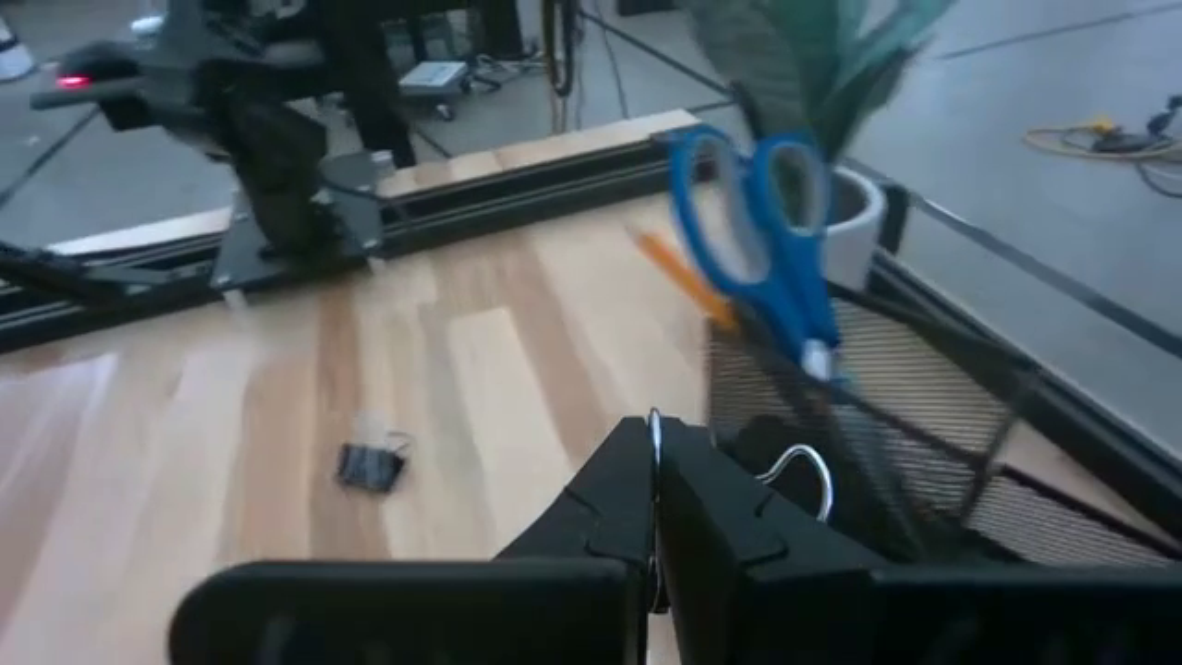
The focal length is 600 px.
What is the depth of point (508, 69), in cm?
361.4
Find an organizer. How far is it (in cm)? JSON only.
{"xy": [913, 433], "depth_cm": 19.1}
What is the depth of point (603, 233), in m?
0.484
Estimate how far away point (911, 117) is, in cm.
271.8
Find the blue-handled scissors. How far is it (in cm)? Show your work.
Pixel: (782, 292)
Endpoints: (692, 257), (820, 249)
Span in the image = √((820 − 692)² + (257 − 249)²) = 128 px
Physical span ≈ 5.2 cm
Distance = focal length × physical span ÷ span in the image = 600 × 5.2 ÷ 128 = 24.4 cm
